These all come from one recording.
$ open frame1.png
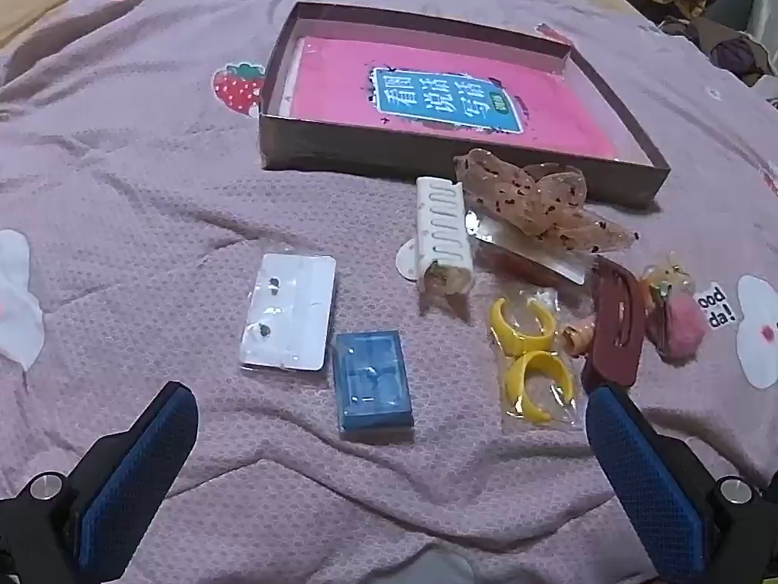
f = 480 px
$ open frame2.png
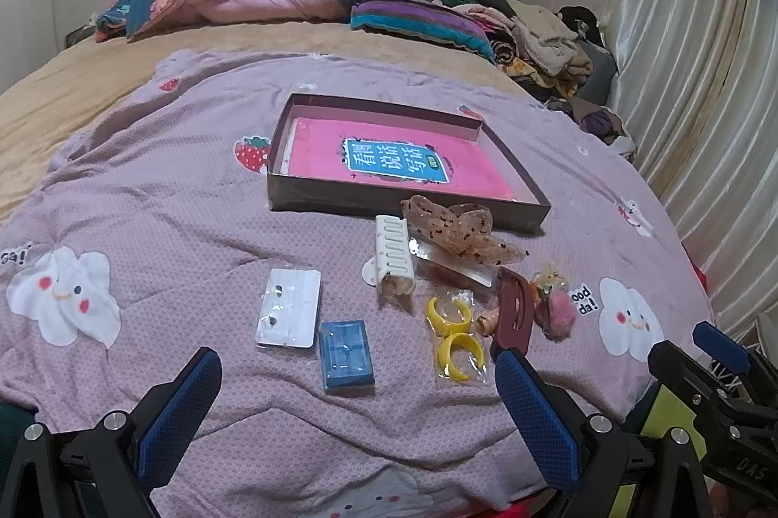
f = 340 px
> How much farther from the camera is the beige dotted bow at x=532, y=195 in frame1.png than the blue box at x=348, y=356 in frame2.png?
5.9 centimeters
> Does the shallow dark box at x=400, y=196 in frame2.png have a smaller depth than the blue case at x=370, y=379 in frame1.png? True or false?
false
